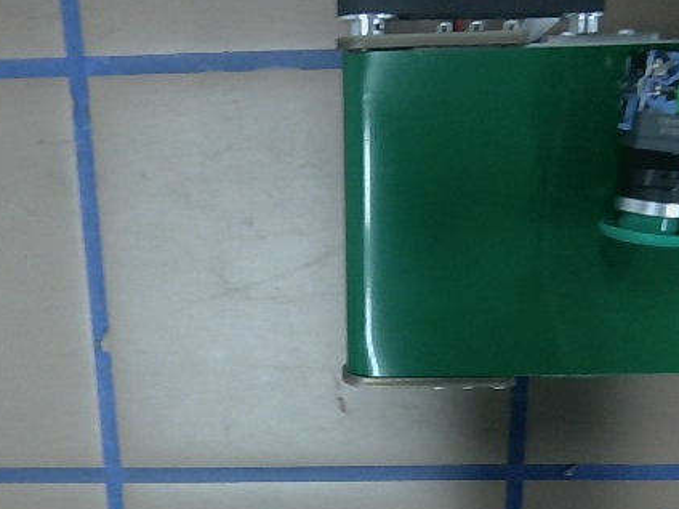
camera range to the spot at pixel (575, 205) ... 33.6 cm.
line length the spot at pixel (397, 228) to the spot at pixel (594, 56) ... 11.4 cm.
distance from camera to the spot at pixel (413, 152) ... 33.2 cm.
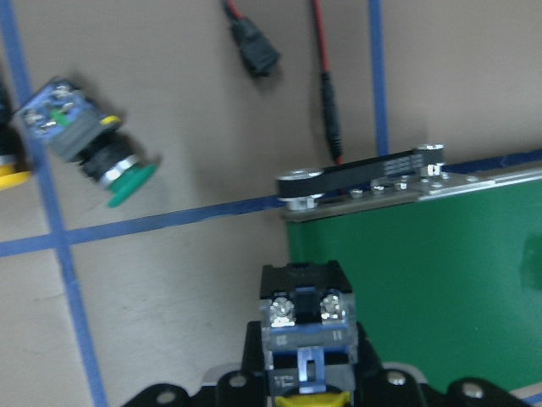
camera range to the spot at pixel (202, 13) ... 25.9 cm.
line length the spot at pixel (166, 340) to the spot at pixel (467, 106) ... 29.6 cm.
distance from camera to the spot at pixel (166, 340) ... 29.6 cm.
